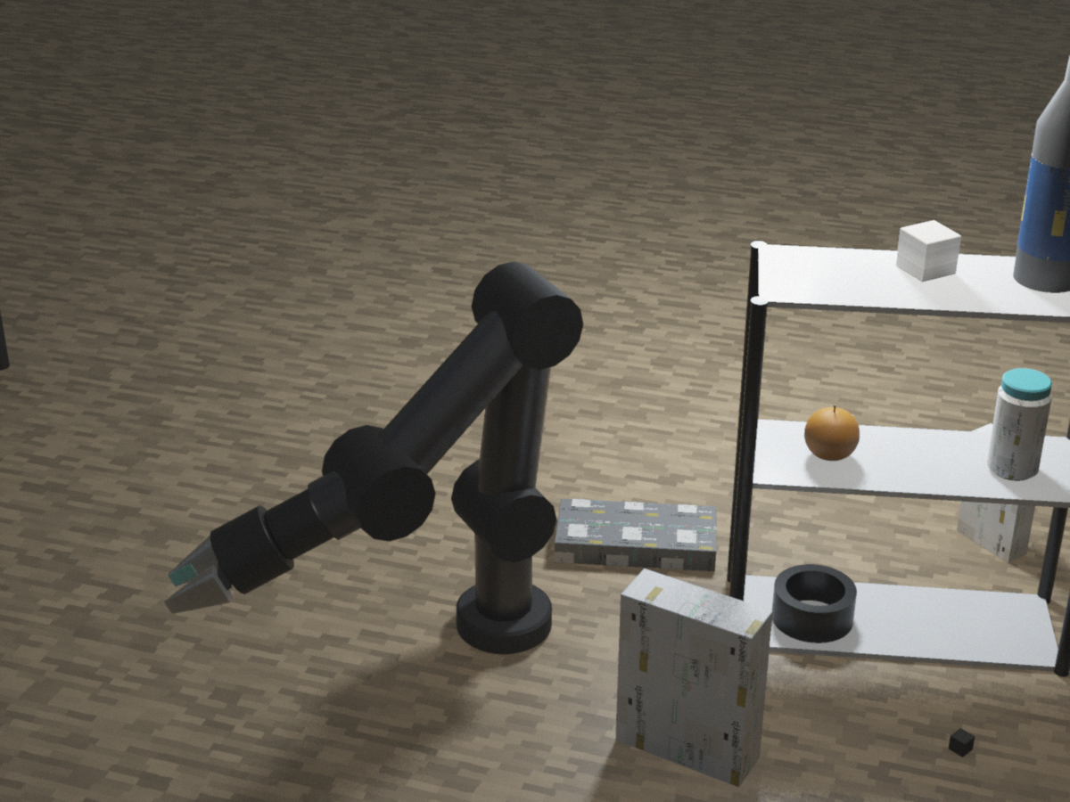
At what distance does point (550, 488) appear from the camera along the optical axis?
8.179 ft

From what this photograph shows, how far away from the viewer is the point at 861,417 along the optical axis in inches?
105.32

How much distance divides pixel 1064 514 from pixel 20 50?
9.808 ft

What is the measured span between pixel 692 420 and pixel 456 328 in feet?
1.61

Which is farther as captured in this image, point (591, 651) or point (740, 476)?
point (591, 651)

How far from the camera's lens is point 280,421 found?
2659 mm

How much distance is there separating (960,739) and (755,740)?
0.25 meters

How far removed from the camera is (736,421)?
2664 mm

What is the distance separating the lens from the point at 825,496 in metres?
2.48

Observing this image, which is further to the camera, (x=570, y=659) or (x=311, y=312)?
(x=311, y=312)

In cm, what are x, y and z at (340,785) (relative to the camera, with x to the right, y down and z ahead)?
(-22.2, 43.9, 194.9)

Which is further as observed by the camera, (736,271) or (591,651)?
(736,271)

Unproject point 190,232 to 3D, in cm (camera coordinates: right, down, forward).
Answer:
(-66.1, -32.4, 327.6)

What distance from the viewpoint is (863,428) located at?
2156 mm

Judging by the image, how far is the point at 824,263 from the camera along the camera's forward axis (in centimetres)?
200.9

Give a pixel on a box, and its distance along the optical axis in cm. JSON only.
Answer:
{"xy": [692, 675], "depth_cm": 191.0}

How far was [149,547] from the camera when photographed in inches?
92.87

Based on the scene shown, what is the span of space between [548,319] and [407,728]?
0.52 metres
